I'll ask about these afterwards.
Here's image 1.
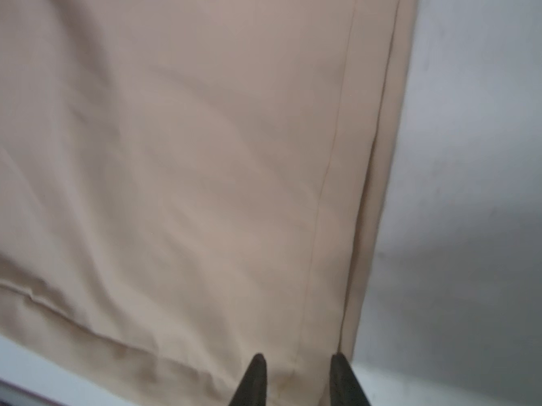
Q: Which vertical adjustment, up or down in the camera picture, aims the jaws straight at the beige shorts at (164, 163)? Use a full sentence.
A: The gripper, to aim squarely at the beige shorts at (164, 163), must move in the image up.
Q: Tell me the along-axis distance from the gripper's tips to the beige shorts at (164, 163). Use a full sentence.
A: Moving straight along its axis, the tool tip reaches the level of the beige shorts at (164, 163) after 10.2 cm.
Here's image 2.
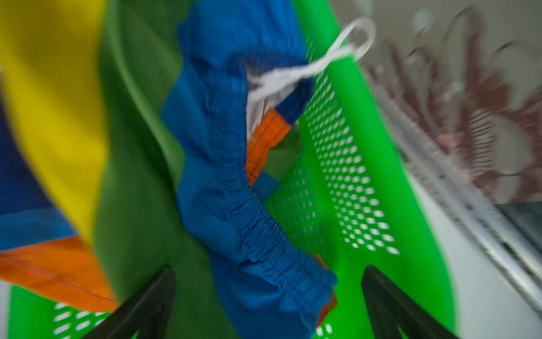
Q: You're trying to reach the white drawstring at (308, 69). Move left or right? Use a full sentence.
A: The white drawstring at (308, 69) lies to the gripper's right.
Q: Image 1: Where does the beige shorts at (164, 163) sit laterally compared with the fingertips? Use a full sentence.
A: Lining my fingers up with the beige shorts at (164, 163) takes a sideways move of 8.1 cm left.
